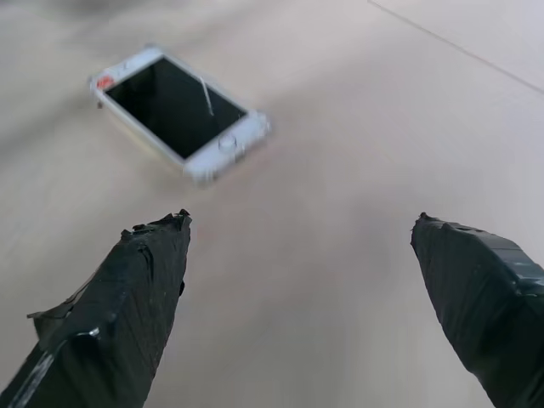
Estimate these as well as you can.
**Question:** Work out how far the spot at pixel (523, 254) is from the camera's viewpoint. Give it in meters.
**Answer:** 0.067

**Question:** camera distance: the spot at pixel (314, 239) less than the spot at pixel (150, 140)?
**Answer:** Yes

**Question:** depth of the spot at pixel (133, 106)
Give it in meters.
**Answer:** 0.209

**Question:** Estimate depth: the spot at pixel (294, 394). Give it in meters.
**Answer:** 0.094

**Question:** Could you check which is nearer to the camera, the spot at pixel (488, 323) or the spot at pixel (320, 121)?
**Answer:** spot at pixel (488, 323)

